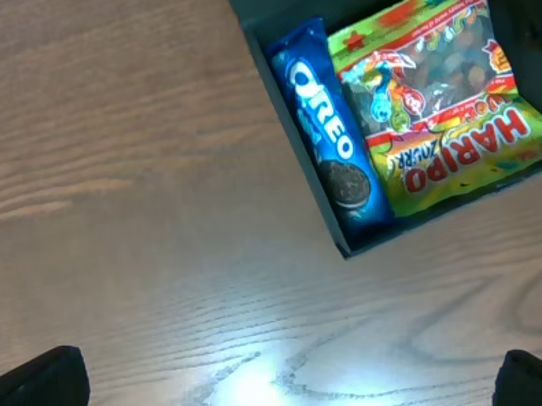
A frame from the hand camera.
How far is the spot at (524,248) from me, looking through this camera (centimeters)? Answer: Estimated at 38.5 centimeters.
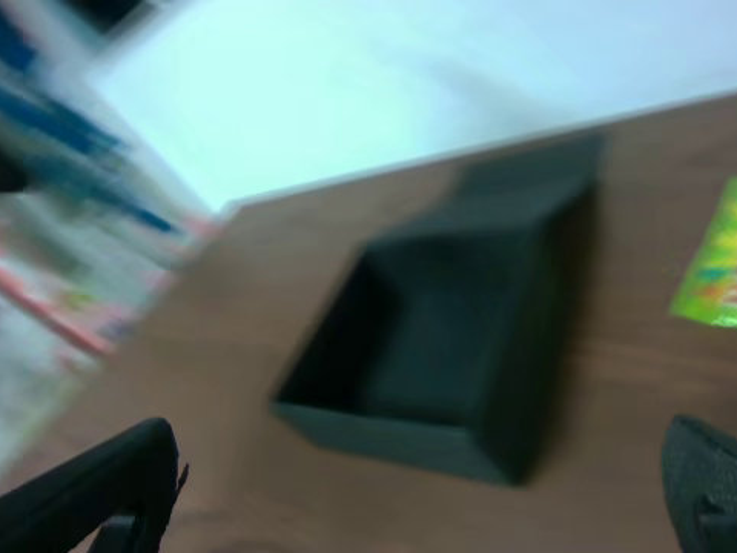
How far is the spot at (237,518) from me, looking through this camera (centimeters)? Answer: Estimated at 46.1 centimeters.
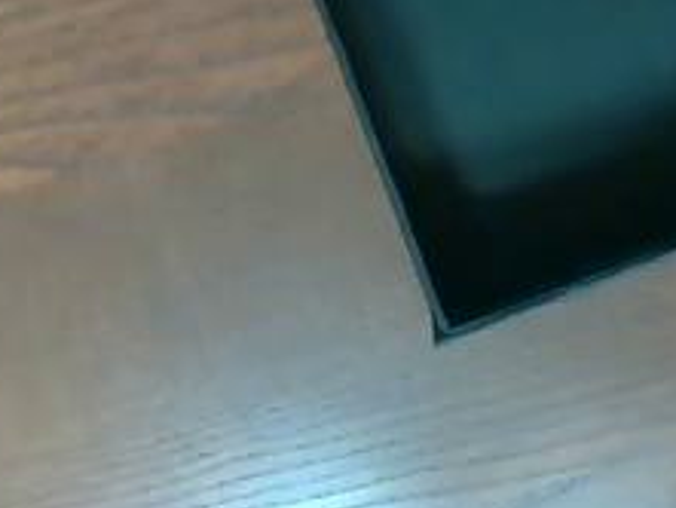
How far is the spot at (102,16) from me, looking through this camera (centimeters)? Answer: Estimated at 40.2 centimeters.
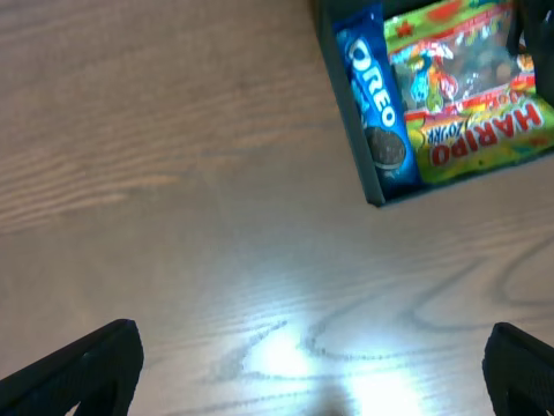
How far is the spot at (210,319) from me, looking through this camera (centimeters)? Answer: Estimated at 41.7 centimeters.
